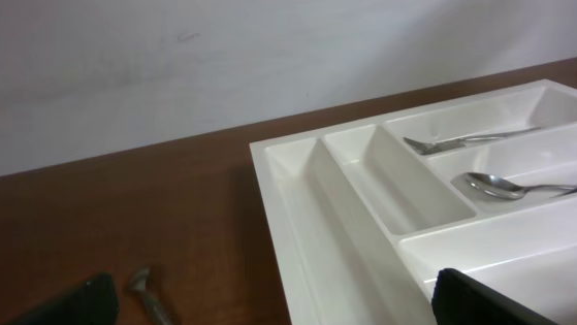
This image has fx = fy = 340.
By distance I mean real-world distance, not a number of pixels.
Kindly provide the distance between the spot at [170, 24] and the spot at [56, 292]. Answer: 15.9 inches
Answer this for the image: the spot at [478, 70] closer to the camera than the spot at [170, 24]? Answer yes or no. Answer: no
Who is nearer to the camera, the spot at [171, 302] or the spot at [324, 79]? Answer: the spot at [171, 302]
